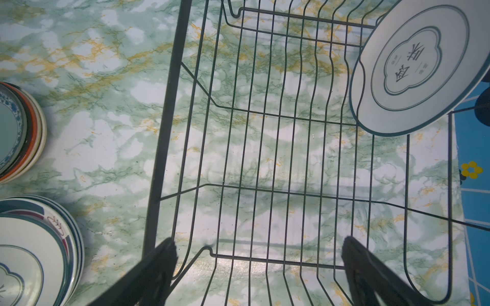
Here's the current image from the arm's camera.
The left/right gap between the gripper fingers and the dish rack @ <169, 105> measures 7.4 centimeters left.
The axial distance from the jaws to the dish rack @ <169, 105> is 8.4 centimeters.
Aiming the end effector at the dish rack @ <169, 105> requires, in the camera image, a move up.
